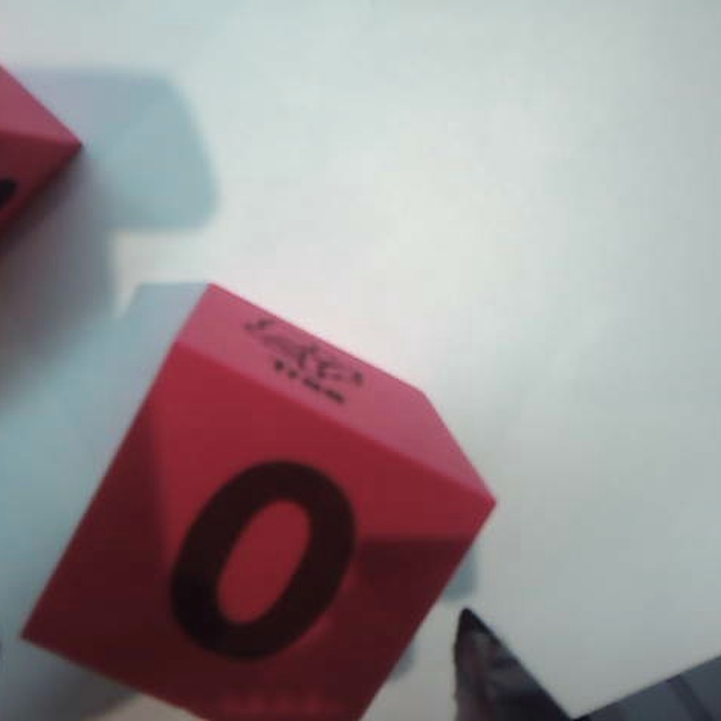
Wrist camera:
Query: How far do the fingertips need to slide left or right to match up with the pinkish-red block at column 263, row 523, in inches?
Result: My estimate is 0.2 inches right.
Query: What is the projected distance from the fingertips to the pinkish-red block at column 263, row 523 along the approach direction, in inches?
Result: Still 0.3 inches.
